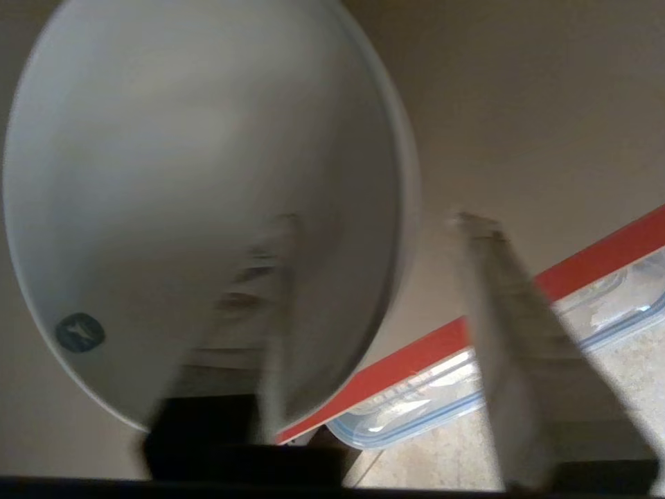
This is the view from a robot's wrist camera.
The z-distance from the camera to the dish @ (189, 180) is thirteen centimetres.
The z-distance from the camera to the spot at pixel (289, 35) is ten centimetres.
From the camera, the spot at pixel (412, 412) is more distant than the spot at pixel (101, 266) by twenty-two centimetres.
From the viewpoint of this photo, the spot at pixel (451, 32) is thirteen centimetres away.
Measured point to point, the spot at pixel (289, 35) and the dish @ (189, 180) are five centimetres apart.
